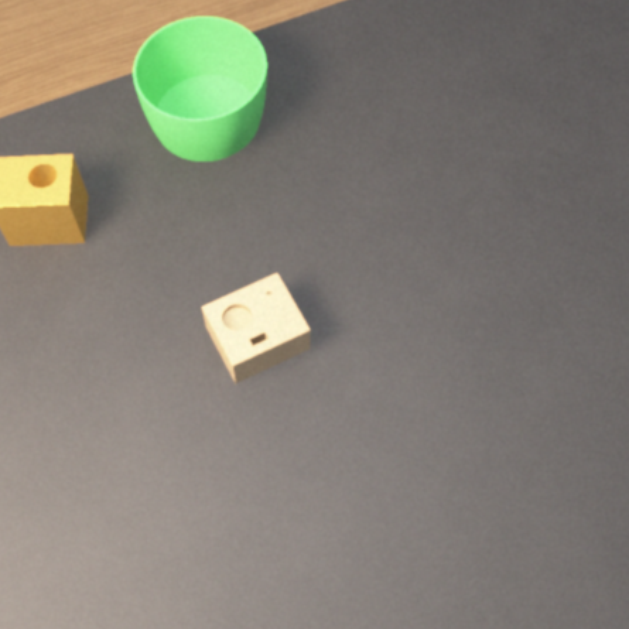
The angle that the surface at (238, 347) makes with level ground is 0°.
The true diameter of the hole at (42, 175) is 1 inch.
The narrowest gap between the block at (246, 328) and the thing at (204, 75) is 5 inches.
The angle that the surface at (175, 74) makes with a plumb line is 12°.
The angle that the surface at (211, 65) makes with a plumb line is 11°.
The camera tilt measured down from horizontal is 63°.
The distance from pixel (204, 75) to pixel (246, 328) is 11 inches.
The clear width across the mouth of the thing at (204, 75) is 4 inches.
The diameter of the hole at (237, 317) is 1 inch.
